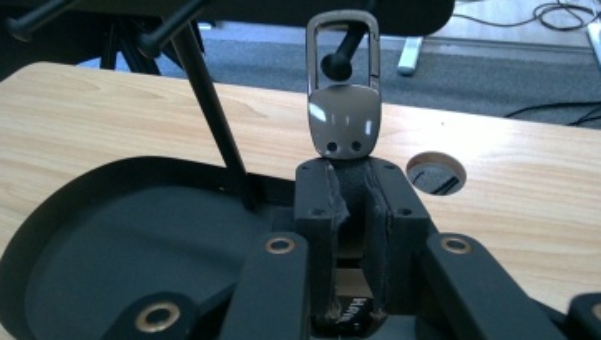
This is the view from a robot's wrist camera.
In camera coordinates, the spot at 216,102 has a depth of two hundred eleven millimetres.
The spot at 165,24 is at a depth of one hundred twenty-six millimetres.
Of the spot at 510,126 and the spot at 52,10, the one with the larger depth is the spot at 510,126.
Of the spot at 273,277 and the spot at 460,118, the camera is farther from the spot at 460,118.
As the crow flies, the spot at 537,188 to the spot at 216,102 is two hundred fifty-five millimetres.
